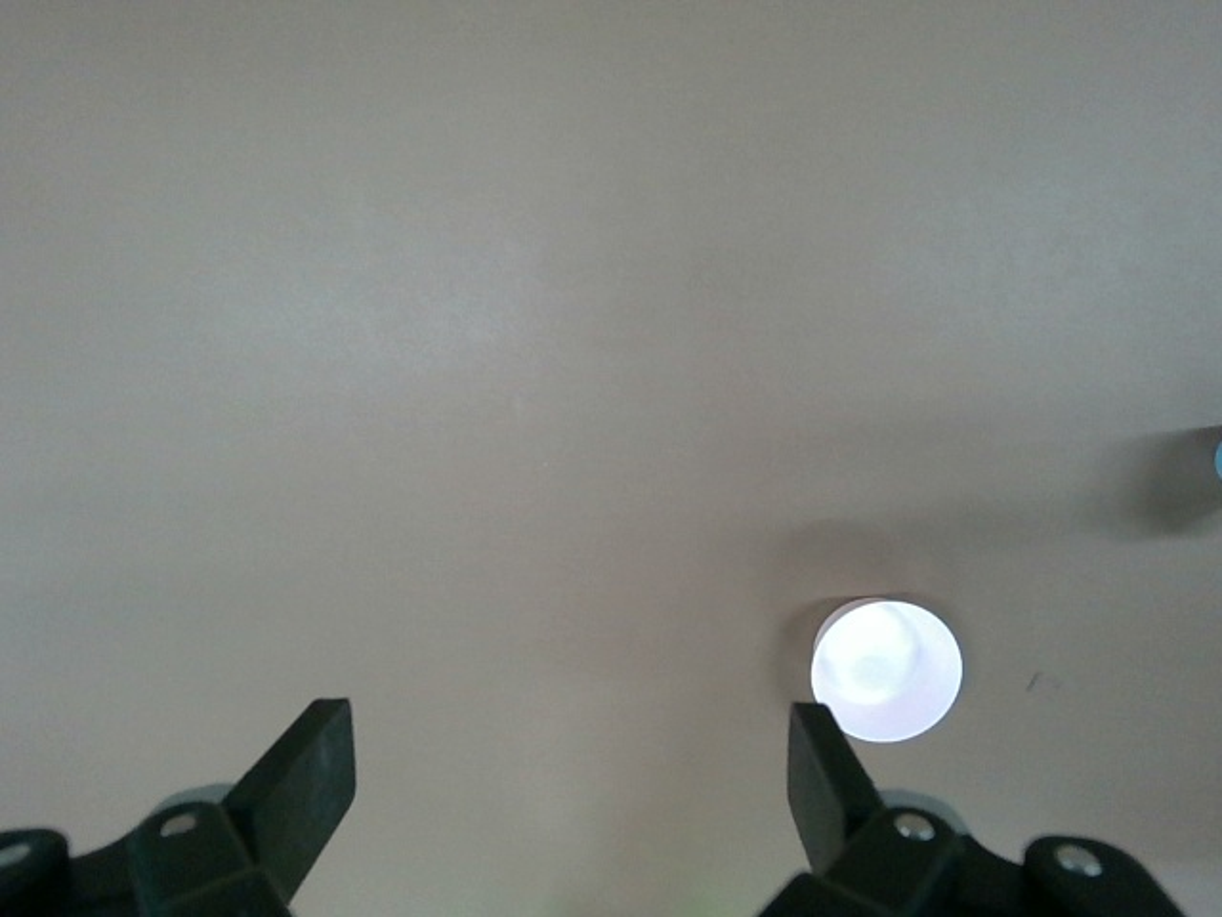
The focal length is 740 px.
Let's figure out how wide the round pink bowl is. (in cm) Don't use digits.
twelve centimetres
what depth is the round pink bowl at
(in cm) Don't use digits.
sixty-two centimetres
